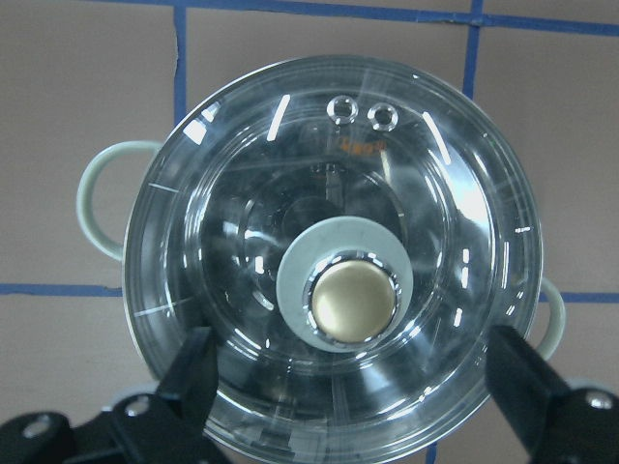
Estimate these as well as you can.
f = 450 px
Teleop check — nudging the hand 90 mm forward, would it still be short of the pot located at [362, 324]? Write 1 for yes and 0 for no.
0
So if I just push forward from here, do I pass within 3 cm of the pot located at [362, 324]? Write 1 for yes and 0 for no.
1
